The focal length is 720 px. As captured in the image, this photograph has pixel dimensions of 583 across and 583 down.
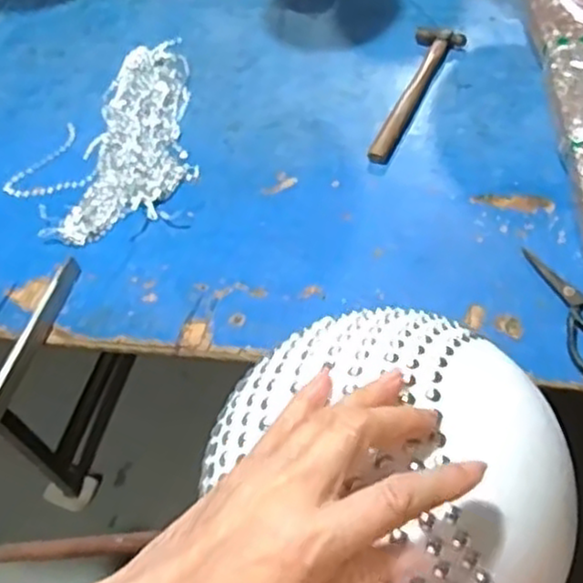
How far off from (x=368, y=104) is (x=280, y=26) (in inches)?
10.58

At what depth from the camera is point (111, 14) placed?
49.72 inches

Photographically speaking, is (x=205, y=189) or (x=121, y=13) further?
(x=121, y=13)

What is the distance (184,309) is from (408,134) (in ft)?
1.234

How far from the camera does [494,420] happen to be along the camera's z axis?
32.6cm

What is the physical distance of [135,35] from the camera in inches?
47.87

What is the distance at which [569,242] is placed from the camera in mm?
801

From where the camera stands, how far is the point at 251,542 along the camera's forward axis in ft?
0.892

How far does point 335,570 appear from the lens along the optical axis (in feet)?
0.887

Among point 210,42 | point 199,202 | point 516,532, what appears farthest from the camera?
point 210,42

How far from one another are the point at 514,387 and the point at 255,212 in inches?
23.63

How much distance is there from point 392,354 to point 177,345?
1.638 ft

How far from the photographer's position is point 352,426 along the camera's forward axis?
28.8cm

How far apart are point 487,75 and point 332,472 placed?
87.2cm

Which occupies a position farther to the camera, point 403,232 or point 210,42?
point 210,42

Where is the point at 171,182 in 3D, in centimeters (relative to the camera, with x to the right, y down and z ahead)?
(-15.5, -14.4, 96.6)

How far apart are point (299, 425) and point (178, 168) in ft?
2.359

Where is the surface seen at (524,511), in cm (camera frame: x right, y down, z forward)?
(10.4, 9.8, 31.9)

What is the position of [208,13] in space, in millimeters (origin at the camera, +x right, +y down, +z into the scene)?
(-142, -477, 1231)

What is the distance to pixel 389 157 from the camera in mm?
930

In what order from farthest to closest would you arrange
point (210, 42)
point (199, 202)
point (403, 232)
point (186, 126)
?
point (210, 42) > point (186, 126) > point (199, 202) > point (403, 232)

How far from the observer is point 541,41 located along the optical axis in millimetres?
960

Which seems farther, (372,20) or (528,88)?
(372,20)
